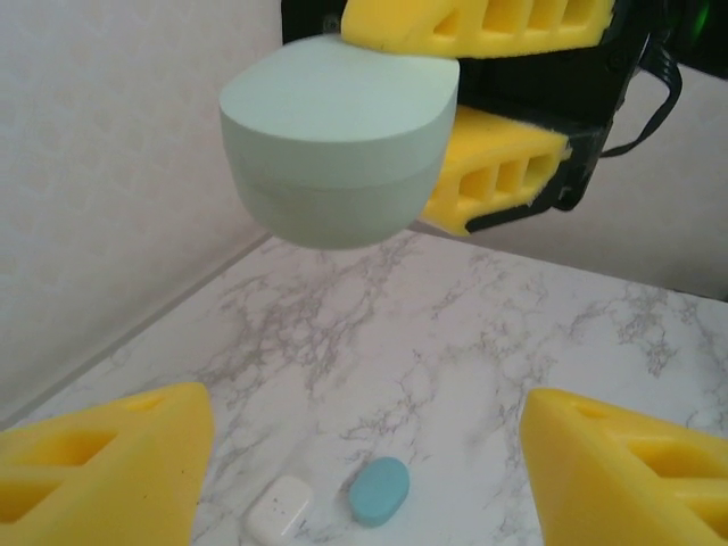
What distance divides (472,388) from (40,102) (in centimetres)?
55.5

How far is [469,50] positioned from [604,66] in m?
0.06

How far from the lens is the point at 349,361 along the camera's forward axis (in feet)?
1.76

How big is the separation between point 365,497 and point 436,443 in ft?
0.33

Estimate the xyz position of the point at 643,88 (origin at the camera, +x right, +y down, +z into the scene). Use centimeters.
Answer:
(36.5, -23.8, 56.9)

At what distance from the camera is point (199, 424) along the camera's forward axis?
8.2cm

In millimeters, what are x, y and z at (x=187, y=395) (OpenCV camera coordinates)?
(-31, 22, 79)

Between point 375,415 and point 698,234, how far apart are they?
53.1 centimetres

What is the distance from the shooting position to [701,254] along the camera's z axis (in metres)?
0.64

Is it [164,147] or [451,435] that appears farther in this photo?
[164,147]

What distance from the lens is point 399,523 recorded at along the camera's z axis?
378 mm

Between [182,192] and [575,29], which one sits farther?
[182,192]

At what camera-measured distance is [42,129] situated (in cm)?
46.8

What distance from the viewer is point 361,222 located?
75 mm

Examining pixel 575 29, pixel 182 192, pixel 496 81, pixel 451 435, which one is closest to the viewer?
pixel 575 29

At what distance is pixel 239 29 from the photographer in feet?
2.17

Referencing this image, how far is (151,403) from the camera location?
0.08 m

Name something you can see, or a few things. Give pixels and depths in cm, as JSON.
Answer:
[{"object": "case", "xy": [340, 149], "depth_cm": 6.5}]
